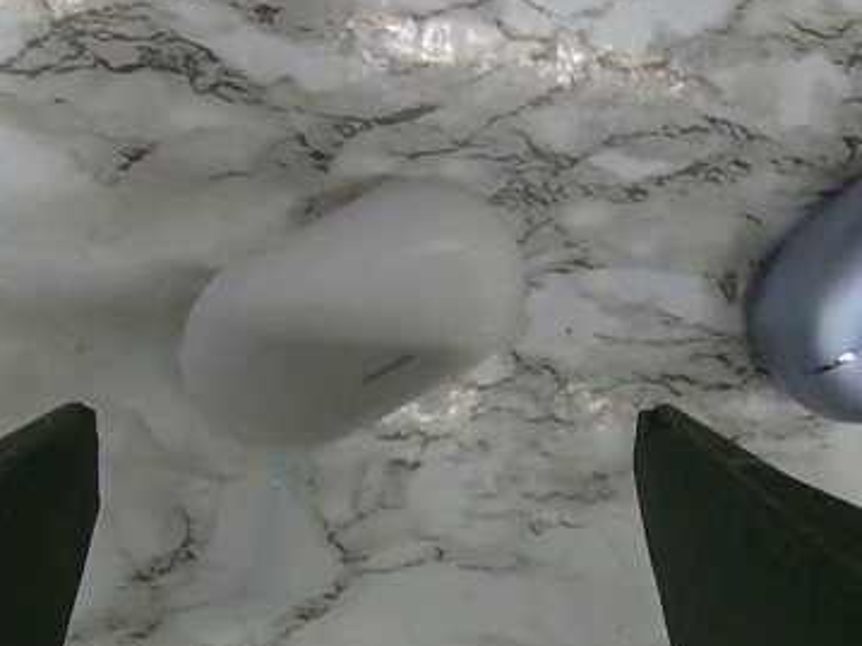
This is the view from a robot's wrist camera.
If I'm looking through this camera, how far away is the white oval pebble at 354,310? (in cm) Roughly is fine. Say it as you would aloud.
Seventeen centimetres.
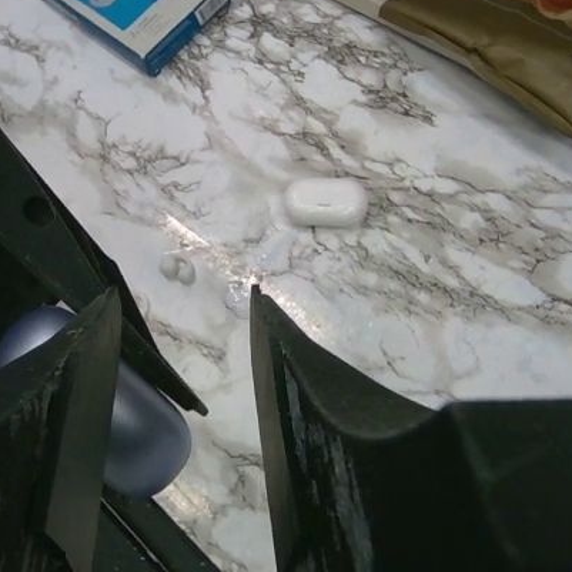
If I'm looking through this camera, how far away is the white oval case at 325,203? (in cm) Roughly is fine. Say it as you would aloud.
Forty-four centimetres.
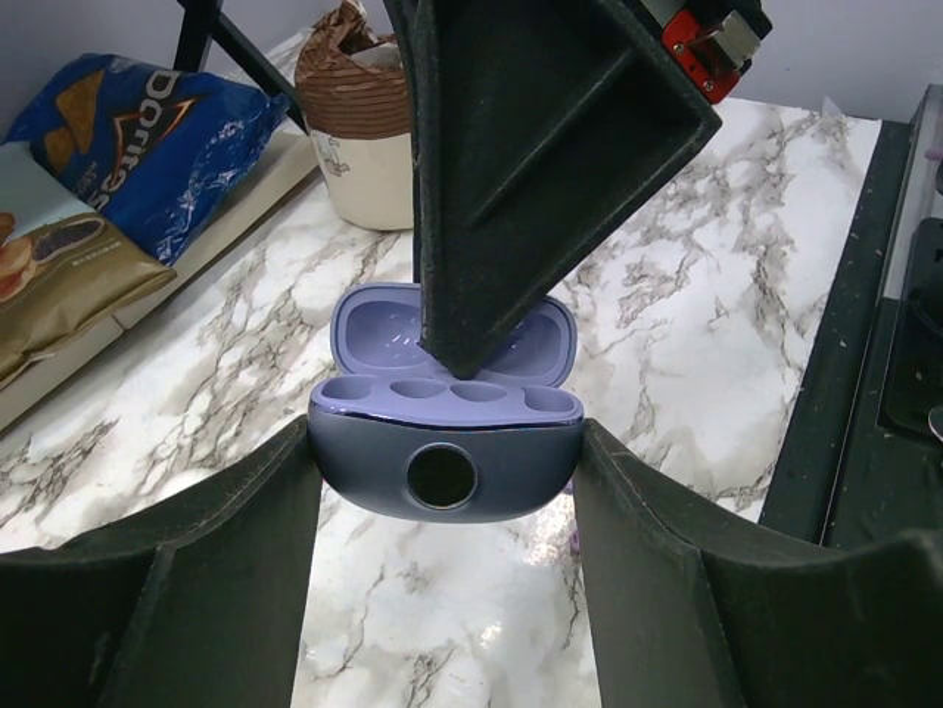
If I'm looking through this camera, how far away is the charging case at 442,421? (in cm) Roughly is fine. Say it as you would aloud.
Twelve centimetres.
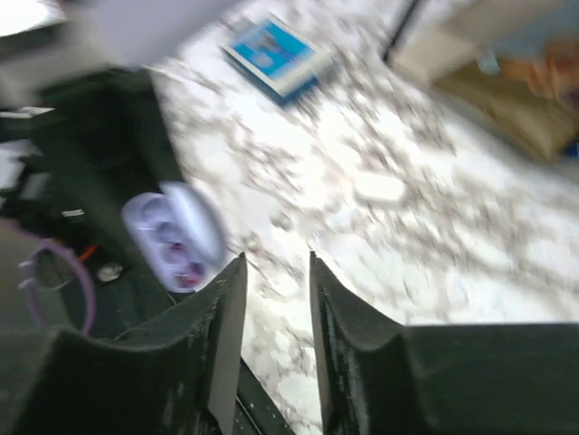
If I'm looking through this camera, how far away is the case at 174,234? (in cm) Roughly is fine. Say it as you would aloud.
Twenty centimetres.
